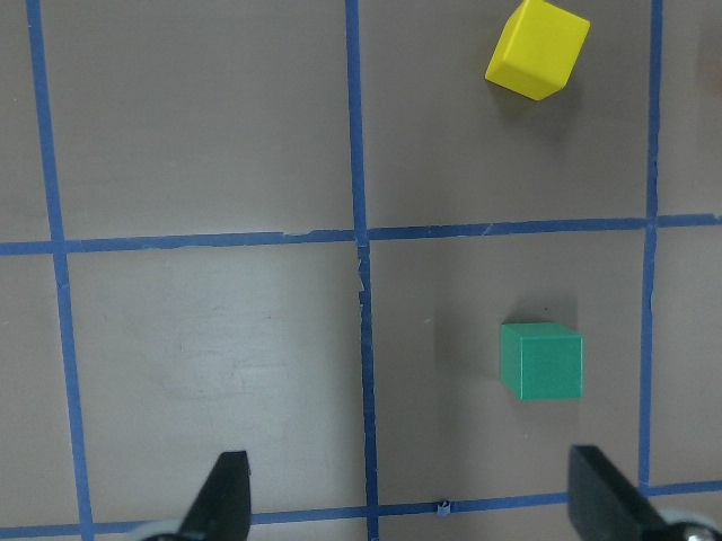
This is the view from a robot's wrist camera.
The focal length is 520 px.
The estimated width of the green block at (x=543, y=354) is 2.4 in.
